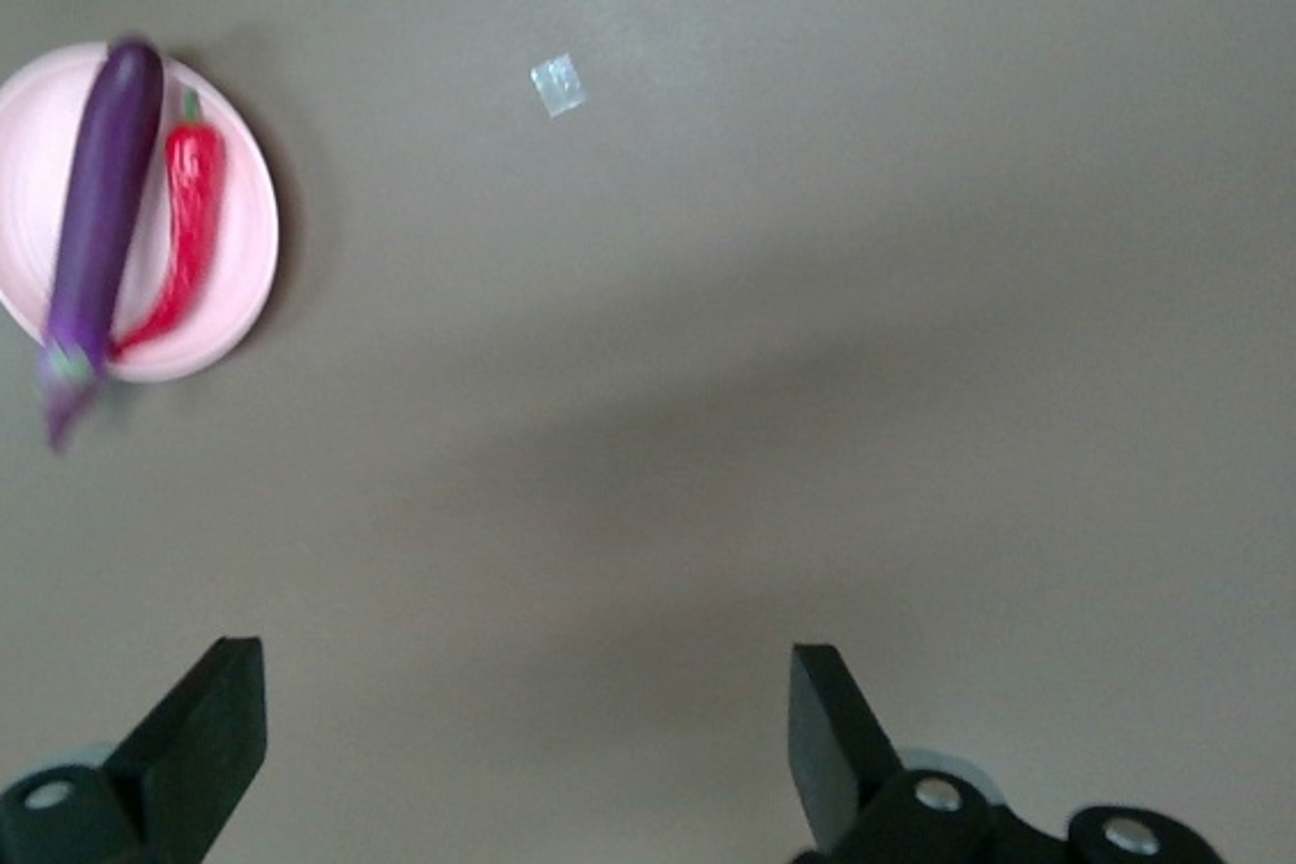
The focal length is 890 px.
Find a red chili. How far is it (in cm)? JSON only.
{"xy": [196, 145], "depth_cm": 52.4}
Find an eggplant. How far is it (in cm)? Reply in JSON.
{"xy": [118, 118], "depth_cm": 49.1}
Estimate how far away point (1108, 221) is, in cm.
50.9
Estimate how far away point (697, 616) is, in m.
0.585
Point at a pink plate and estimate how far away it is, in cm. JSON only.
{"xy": [21, 145], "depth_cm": 54.6}
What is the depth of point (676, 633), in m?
0.589
